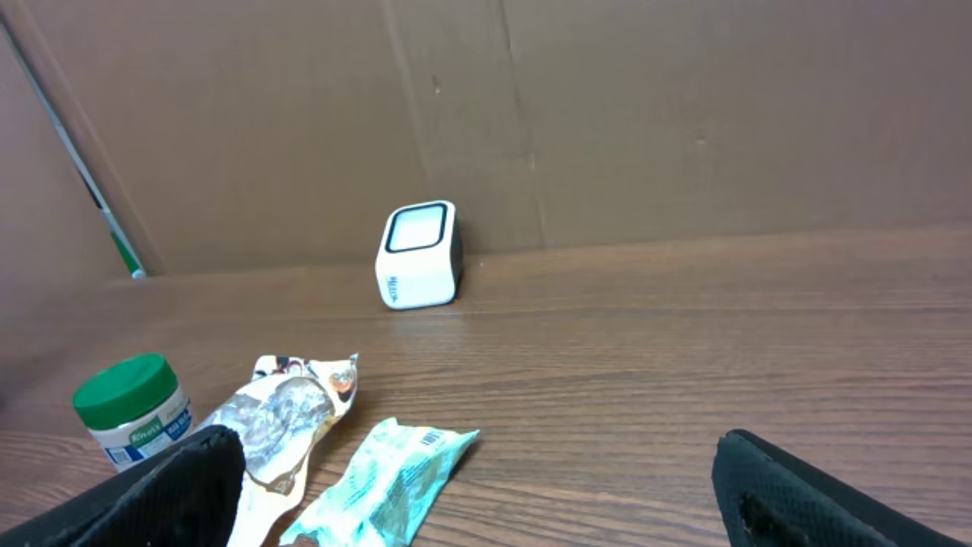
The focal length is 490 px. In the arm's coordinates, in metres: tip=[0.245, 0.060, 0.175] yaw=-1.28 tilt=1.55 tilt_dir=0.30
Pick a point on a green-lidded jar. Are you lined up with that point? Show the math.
Green-lidded jar: at (129, 400)
Going straight down, the gripper lands: below the picture
Error right in the picture ≈ -0.295 m
Error up in the picture ≈ 0.216 m
Picture right, in the arm's axes = (cos(yaw), sin(yaw)) = (cos(-1.28), sin(-1.28)) = (0.287, -0.958)
Picture up, in the arm's axes = (-sin(yaw), cos(yaw)) = (0.958, 0.287)
Move = error right * picture right + error up * picture up = -0.295 * (0.287, -0.958) + 0.216 * (0.958, 0.287) = (0.122, 0.345) m
Goal = tip + move = (0.245, 0.060) + (0.122, 0.345) = (0.367, 0.405) m
Length of the move = sqrt(0.122^2 + 0.345^2) = 0.366 m
Lined up (within 0.02 m)? 0.366 >= 0.02, so no
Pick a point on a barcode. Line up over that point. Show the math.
Barcode: at (119, 456)
Going straight down, the gripper lands: below the picture
Error right in the picture ≈ -0.321 m
Error up in the picture ≈ 0.206 m
Picture right, in the arm's axes = (cos(yaw), sin(yaw)) = (cos(-1.28), sin(-1.28)) = (0.287, -0.958)
Picture up, in the arm's axes = (-sin(yaw), cos(yaw)) = (0.958, 0.287)
Move = error right * picture right + error up * picture up = -0.321 * (0.287, -0.958) + 0.206 * (0.958, 0.287) = (0.105, 0.367) m
Goal = tip + move = (0.245, 0.060) + (0.105, 0.367) = (0.350, 0.427) m
Length of the move = sqrt(0.105^2 + 0.367^2) = 0.382 m
Lined up to begin with (within 0.02 m)? 0.382 >= 0.02, so no
